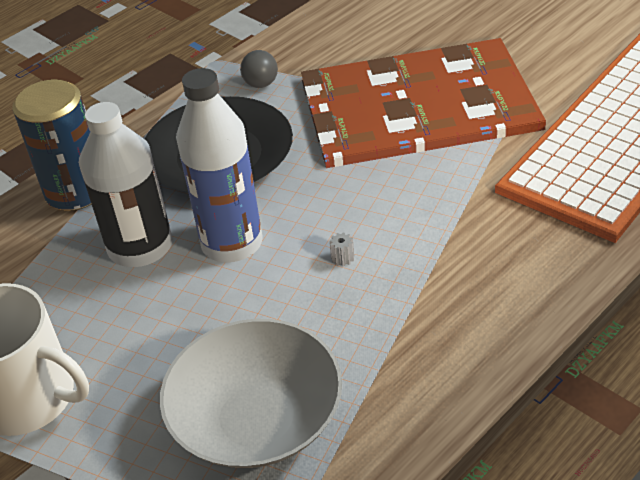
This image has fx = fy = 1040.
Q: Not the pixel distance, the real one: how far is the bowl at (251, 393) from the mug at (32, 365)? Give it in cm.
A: 18.0 centimetres
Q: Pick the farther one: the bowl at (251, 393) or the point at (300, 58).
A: the point at (300, 58)
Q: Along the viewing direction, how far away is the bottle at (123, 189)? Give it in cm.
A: 92.9 centimetres
